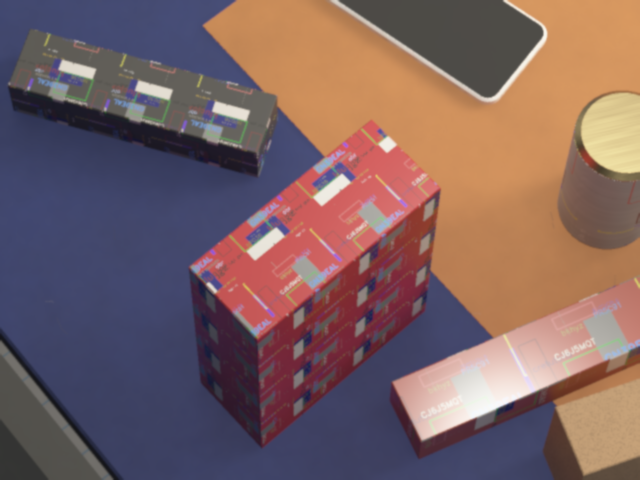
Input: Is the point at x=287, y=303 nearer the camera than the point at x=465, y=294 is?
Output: Yes
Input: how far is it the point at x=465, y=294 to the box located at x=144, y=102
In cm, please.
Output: 26 centimetres
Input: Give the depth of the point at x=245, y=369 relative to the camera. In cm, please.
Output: 154 centimetres
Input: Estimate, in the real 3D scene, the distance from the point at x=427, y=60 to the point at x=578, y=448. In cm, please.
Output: 34 centimetres
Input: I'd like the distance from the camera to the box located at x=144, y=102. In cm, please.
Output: 171 centimetres
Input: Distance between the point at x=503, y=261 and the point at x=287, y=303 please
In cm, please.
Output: 28 centimetres
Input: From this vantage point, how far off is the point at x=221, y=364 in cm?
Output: 159 centimetres
